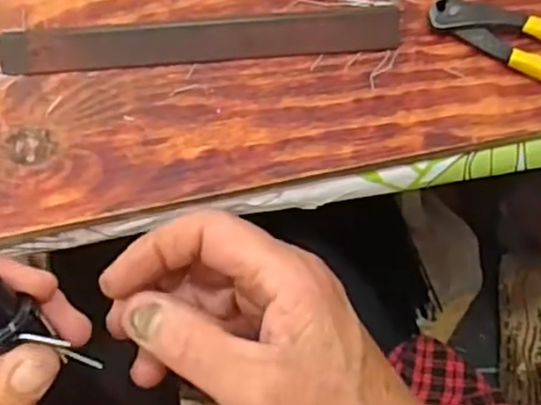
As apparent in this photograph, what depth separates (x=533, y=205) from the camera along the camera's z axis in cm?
114.1

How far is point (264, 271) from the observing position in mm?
260

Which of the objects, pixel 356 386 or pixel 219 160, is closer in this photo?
pixel 356 386

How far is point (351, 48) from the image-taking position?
1.533 feet

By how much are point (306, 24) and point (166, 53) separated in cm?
9.6

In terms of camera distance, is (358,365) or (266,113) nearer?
(358,365)

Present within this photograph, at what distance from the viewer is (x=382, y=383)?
0.261 meters

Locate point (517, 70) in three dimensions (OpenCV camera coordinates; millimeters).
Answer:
(163, -87, 453)

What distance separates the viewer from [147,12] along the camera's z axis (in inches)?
19.28

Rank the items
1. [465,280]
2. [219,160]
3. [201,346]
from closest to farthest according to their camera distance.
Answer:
[201,346], [219,160], [465,280]

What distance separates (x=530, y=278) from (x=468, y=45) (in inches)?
26.87

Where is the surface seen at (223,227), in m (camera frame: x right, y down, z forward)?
(-0.017, 0.009, 0.265)

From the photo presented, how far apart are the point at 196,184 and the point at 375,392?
22.1 cm

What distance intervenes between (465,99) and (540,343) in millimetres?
659

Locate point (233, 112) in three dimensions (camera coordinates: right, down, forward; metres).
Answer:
(-0.024, -0.060, 0.458)

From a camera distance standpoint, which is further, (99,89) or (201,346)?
(99,89)

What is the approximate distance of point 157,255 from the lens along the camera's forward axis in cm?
26.7

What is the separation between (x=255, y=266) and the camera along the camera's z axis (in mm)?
262

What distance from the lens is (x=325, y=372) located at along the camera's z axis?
25.0cm

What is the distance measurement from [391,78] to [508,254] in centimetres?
80.6

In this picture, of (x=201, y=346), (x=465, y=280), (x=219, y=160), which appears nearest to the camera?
(x=201, y=346)

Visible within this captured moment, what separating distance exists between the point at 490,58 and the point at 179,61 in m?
0.208

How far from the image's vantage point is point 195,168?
0.446 m
